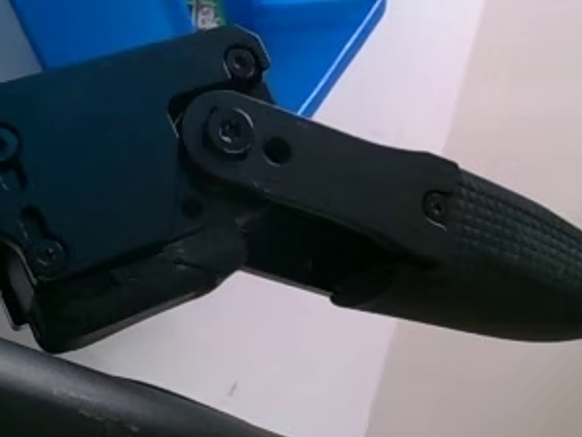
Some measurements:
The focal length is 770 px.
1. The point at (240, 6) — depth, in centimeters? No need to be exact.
About 37 centimeters
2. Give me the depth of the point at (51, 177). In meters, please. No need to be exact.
About 0.08 meters
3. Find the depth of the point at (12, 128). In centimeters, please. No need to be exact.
About 8 centimeters
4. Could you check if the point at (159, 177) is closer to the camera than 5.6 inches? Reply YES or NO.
YES
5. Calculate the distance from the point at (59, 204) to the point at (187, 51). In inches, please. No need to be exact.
About 1 inch
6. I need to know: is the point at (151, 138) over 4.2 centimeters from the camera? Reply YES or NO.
YES
